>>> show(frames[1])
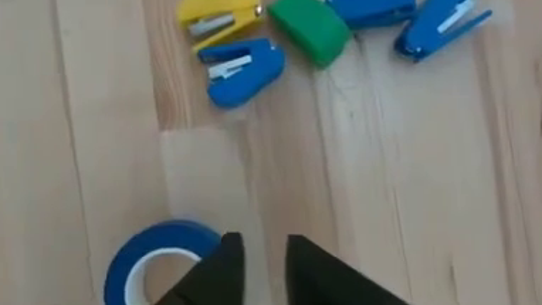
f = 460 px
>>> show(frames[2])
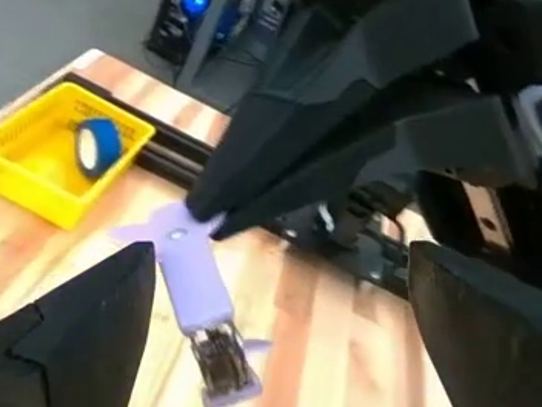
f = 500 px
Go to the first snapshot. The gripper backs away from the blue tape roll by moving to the right.
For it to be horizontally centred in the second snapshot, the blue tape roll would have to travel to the right.
